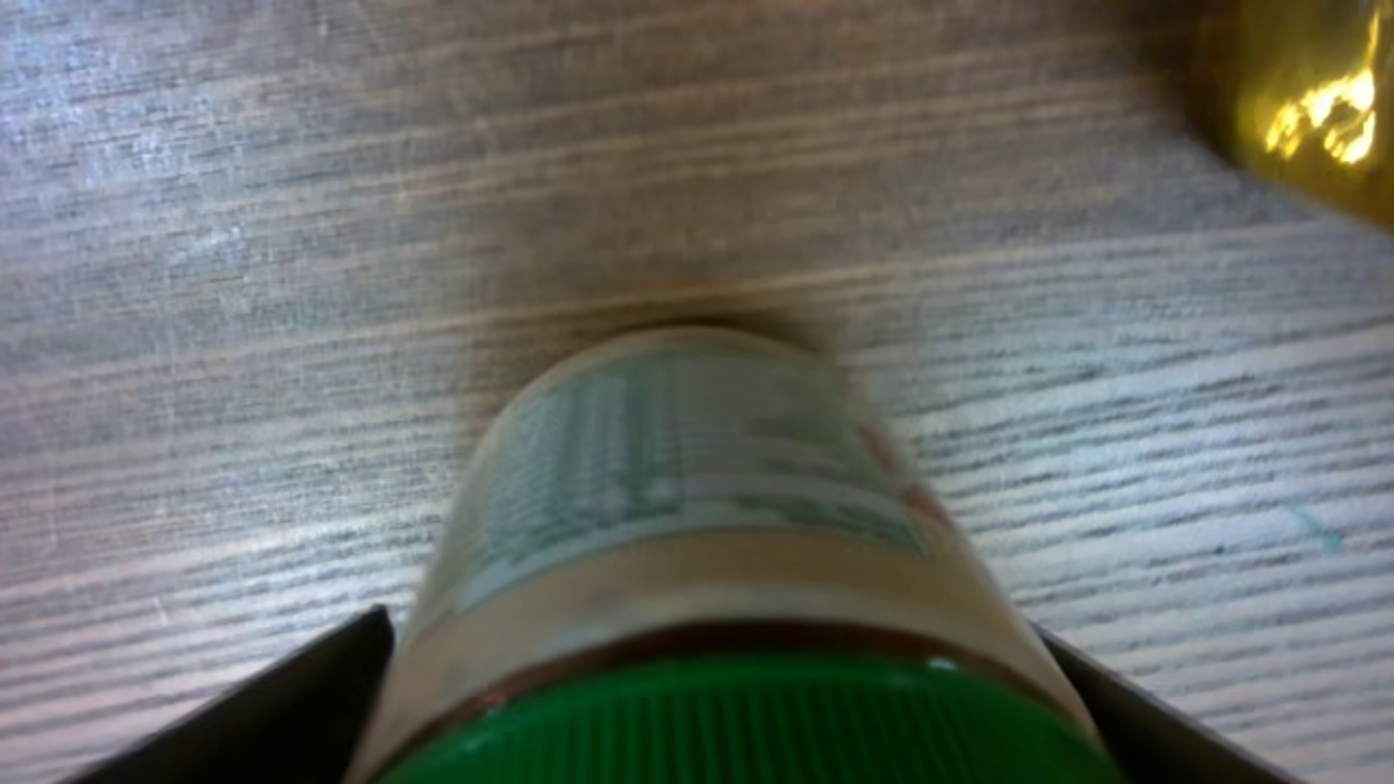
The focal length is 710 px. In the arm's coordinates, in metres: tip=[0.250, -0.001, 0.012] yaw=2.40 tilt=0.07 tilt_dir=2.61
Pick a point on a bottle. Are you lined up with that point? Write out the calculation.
Bottle: pixel (713, 613)
Spot straight below the gripper: (680, 538)
Error right in the image ~ 0.001 m
Error up in the image ~ 0.030 m (as if seen from straight overhead; perspective puts the point's pixel below the landing spot)
Image right, in the arm's axes = (cos(yaw), sin(yaw)) = (cos(2.40), sin(2.40)) = (-0.737, 0.675)
Image up, in the arm's axes = (-sin(yaw), cos(yaw)) = (-0.675, -0.737)
Move = error right * image right + error up * image up = 0.001 * (-0.737, 0.675) + 0.030 * (-0.675, -0.737) = (-0.021, -0.021) m
Goal = tip + move = (0.250, -0.001) + (-0.021, -0.021) = (0.229, -0.022) m
Distance to move = sqrt((-0.021)**2 + (-0.021)**2) = 0.030 m
Lined up (within 0.02 m)? 0.030 >= 0.02, so no
